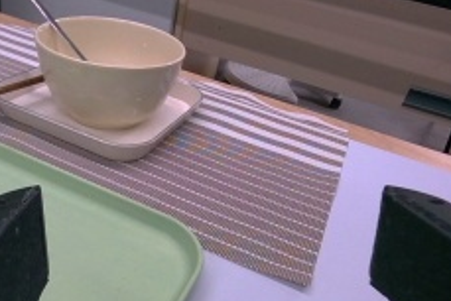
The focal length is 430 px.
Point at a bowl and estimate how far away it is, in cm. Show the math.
Position in the image: (111, 89)
Opposite edges: (40, 65), (173, 80)
Size in the image = √((173 − 40)² + (80 − 65)²) = 134 px
Real size ≈ 10.2 cm
Distance = focal length × real size / size in the image = 430 × 10.2 / 134 = 32.7 cm
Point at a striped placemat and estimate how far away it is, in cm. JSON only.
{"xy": [241, 174], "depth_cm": 34.0}
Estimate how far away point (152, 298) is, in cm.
22.2
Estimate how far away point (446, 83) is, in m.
1.23
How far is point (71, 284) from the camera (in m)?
0.22
